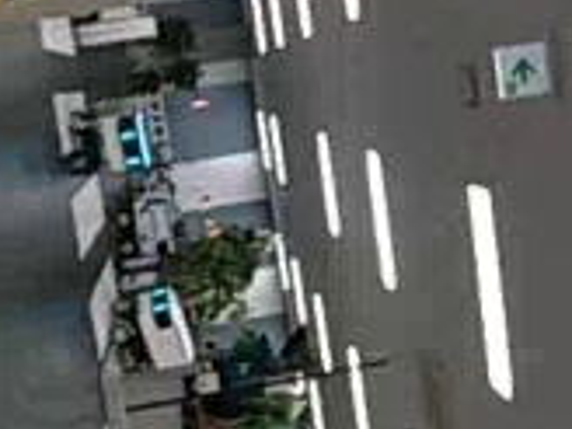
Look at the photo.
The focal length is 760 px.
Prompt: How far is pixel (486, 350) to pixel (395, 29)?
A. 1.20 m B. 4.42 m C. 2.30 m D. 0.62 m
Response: C

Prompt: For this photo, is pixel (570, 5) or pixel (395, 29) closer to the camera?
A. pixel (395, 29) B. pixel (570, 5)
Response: B

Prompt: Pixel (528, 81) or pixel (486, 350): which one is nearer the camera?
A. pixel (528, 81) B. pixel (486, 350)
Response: A

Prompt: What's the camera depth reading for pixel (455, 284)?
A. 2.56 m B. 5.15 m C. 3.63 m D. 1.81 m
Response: B

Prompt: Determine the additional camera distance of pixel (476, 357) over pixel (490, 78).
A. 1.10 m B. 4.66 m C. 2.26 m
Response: A

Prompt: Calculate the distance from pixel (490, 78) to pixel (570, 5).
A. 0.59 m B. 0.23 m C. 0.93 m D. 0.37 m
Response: C

